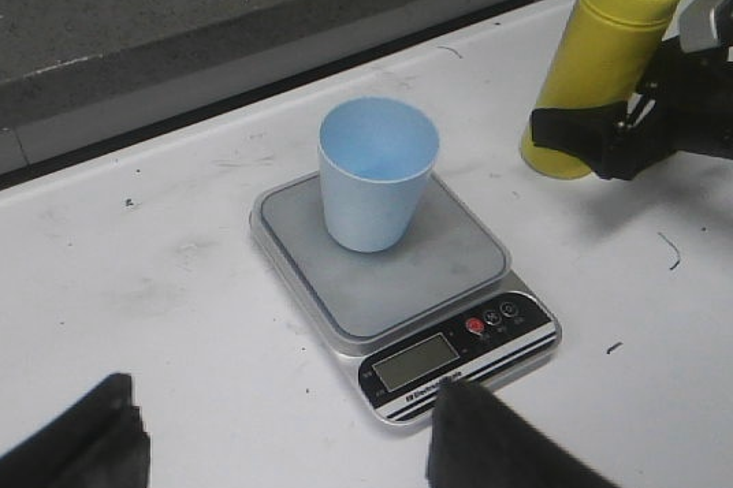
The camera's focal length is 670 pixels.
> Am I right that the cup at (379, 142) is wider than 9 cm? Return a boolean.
false
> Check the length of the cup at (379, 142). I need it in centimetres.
9.9 cm
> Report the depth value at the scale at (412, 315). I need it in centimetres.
43.2 cm
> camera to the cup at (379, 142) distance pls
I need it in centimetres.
43.9 cm
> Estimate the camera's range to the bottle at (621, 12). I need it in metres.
0.441 m
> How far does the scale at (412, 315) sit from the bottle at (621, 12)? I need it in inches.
9.5 in
